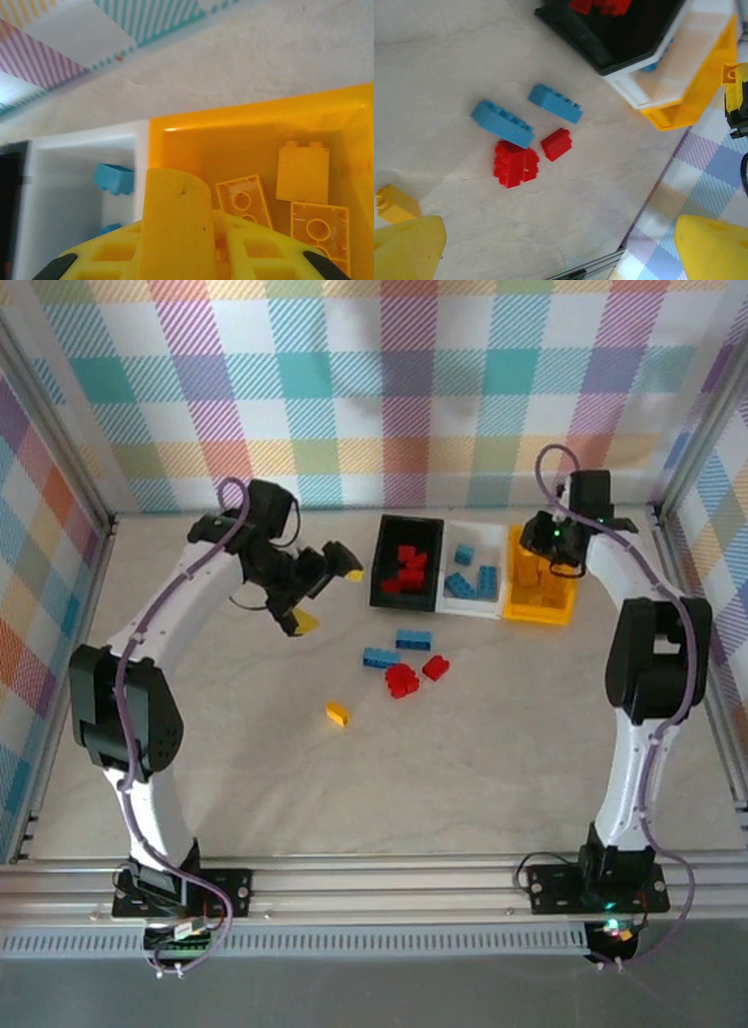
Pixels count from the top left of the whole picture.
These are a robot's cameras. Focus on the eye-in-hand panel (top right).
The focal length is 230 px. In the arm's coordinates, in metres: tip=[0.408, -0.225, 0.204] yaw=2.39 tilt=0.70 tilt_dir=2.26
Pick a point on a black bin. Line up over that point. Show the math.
Black bin: at (576, 38)
Where the gripper would land: (433, 104)
Error right in the picture ≈ 0.136 m
Error up in the picture ≈ 0.049 m
Picture right, in the arm's axes = (cos(yaw), sin(yaw)) = (cos(2.39), sin(2.39)) = (-0.731, 0.683)
Picture up, in the arm's axes = (-sin(yaw), cos(yaw)) = (-0.683, -0.731)
Move = error right × picture right + error up × picture up = 0.136 × (-0.731, 0.683) + 0.049 × (-0.683, -0.731) = (-0.133, 0.057) m
Goal = tip + move = (0.408, -0.225) + (-0.133, 0.057) = (0.275, -0.168) m
Distance to move = √((-0.133)² + 0.057²) = 0.145 m
Lined up already (within 0.02 m)? 0.145 ≥ 0.02, so no
